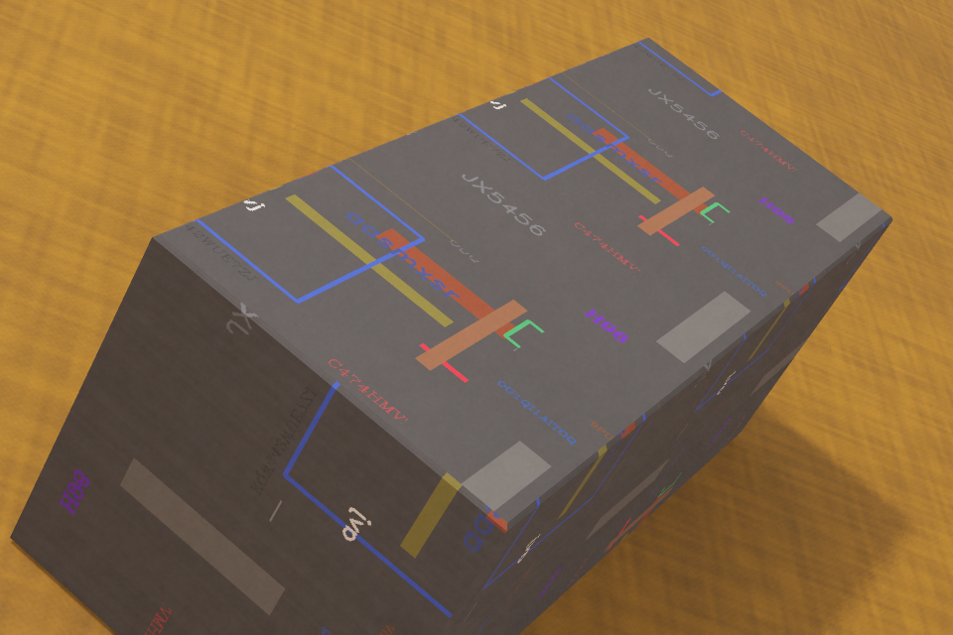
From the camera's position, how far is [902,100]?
0.755m

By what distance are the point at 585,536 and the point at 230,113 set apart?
0.180m

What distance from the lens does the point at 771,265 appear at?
41.4 cm

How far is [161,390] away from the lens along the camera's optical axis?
1.067 feet

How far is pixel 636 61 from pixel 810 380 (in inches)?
4.81

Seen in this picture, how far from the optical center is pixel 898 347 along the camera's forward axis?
584 millimetres

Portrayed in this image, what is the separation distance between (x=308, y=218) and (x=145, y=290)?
0.115 feet

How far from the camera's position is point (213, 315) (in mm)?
315

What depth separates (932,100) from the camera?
771mm

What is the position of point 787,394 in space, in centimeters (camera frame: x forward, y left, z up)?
(53.0, -8.4, -2.1)

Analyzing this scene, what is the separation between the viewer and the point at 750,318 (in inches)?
15.37

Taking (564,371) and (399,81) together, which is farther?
(399,81)

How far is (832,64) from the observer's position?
0.749m

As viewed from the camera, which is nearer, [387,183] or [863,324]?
[387,183]

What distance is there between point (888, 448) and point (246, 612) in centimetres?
25.3

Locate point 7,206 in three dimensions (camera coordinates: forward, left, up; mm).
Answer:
(431, 103, 24)

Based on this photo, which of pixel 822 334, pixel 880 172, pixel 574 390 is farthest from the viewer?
pixel 880 172
